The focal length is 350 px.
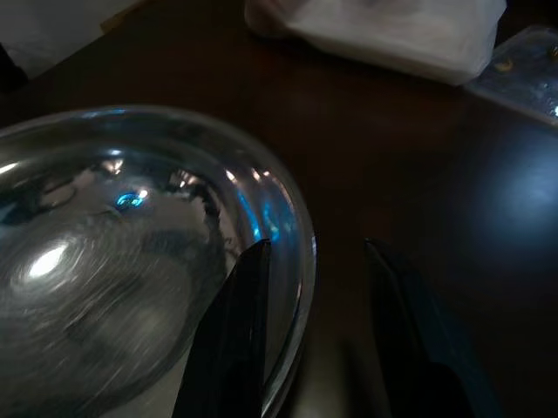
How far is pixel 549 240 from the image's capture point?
0.624 ft

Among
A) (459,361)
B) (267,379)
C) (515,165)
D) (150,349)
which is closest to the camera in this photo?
(459,361)

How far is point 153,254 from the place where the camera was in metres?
0.164

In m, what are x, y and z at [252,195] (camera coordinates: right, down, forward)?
(-0.011, -0.004, 0.161)

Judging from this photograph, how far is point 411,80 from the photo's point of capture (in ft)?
1.019

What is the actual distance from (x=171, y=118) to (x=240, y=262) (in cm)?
9.9

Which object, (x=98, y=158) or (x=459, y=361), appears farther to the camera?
(x=98, y=158)

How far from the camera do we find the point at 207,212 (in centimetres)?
17.2

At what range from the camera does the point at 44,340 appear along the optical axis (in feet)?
0.459

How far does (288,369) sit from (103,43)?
1.361 feet

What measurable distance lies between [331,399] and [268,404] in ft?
0.206

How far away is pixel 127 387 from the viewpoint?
129mm

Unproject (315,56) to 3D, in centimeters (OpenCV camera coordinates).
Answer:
(3.8, -14.5, 34.6)

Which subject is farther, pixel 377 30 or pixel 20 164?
pixel 377 30

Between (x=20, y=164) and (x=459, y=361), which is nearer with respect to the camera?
(x=459, y=361)

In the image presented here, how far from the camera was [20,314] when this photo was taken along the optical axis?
0.146 meters

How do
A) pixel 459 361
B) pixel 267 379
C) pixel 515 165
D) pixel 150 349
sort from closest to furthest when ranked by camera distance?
pixel 459 361 → pixel 267 379 → pixel 150 349 → pixel 515 165

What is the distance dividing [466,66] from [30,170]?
1.007 ft

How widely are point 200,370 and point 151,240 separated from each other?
11.1 cm

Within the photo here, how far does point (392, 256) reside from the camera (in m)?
0.092

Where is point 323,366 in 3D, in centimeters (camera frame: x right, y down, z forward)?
(1.9, 6.6, 14.4)

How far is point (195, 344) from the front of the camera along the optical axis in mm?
73

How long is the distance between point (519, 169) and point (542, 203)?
0.101 ft
